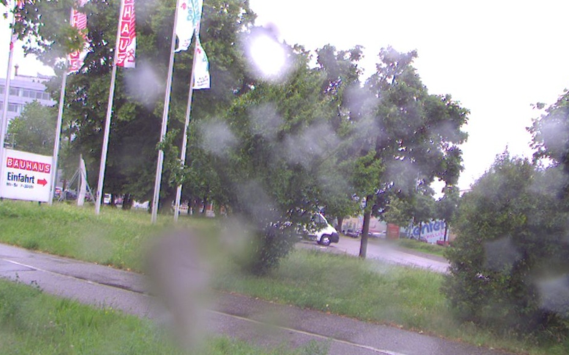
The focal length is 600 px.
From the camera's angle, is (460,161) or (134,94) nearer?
(460,161)

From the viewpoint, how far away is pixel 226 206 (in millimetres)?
13693

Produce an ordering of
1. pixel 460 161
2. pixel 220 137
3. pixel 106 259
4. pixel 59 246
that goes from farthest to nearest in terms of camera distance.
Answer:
pixel 460 161, pixel 59 246, pixel 106 259, pixel 220 137

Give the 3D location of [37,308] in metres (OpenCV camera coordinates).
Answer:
(-2.53, 1.30, 6.17)

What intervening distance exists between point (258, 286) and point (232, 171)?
240cm

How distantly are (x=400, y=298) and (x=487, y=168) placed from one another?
294 centimetres

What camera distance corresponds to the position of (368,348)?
7.50m

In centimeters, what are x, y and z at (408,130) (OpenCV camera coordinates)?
(400, -143, 1940)

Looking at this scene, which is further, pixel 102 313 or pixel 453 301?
pixel 453 301

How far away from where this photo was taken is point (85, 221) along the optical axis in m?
22.3

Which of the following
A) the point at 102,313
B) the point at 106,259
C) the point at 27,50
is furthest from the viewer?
the point at 106,259

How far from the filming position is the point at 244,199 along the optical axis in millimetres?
12536

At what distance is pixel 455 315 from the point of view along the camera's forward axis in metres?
10.3

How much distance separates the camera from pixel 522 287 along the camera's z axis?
30.1ft

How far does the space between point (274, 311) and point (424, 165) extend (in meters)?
10.6

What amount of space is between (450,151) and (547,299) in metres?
12.6

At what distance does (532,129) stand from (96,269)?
8.72 meters

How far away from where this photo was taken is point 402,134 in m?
21.2

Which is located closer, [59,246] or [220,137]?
[220,137]

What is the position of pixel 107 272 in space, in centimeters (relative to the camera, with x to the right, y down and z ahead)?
(-354, 184, 1210)

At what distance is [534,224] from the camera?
356 inches

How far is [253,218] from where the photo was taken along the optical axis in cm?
1294

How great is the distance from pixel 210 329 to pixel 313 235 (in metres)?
7.10
